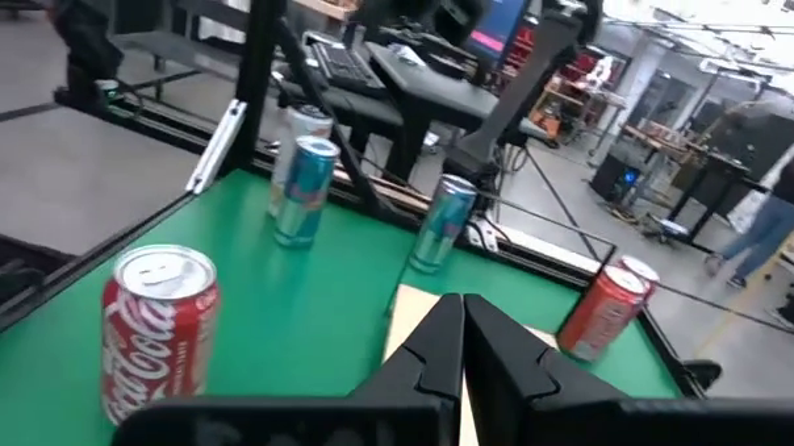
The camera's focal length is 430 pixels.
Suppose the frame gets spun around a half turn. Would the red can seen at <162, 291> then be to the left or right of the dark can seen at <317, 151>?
right
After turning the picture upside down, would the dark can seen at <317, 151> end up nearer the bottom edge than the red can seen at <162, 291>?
yes
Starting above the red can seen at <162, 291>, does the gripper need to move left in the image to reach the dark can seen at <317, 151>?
no
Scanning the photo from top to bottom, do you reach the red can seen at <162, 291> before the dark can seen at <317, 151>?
no
